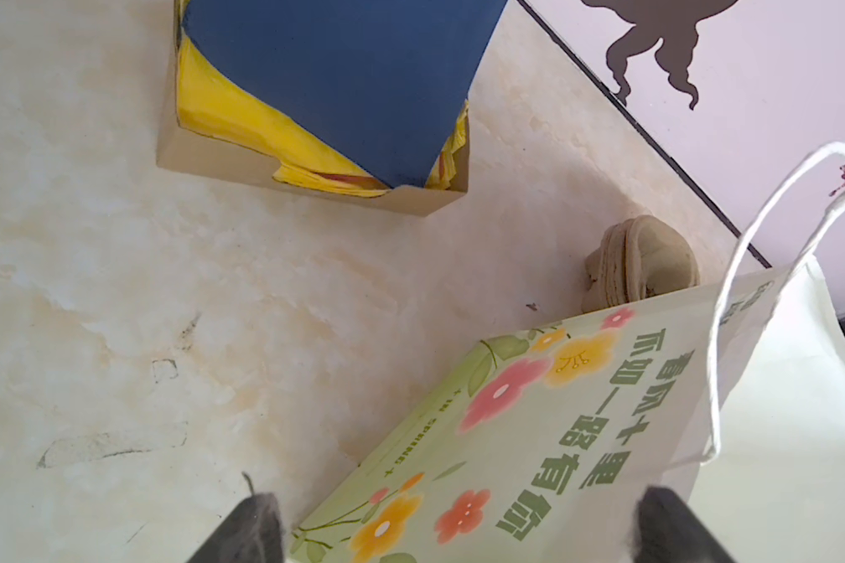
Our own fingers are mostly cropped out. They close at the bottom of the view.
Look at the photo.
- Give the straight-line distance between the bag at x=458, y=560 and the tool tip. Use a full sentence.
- The distance separating the bag at x=458, y=560 from the fingertips is 15.1 centimetres.
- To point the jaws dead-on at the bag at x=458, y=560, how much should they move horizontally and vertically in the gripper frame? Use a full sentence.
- To line the gripper up with the bag at x=458, y=560 in its own frame, it should move 0.4 centimetres to the right and 12.8 centimetres down.
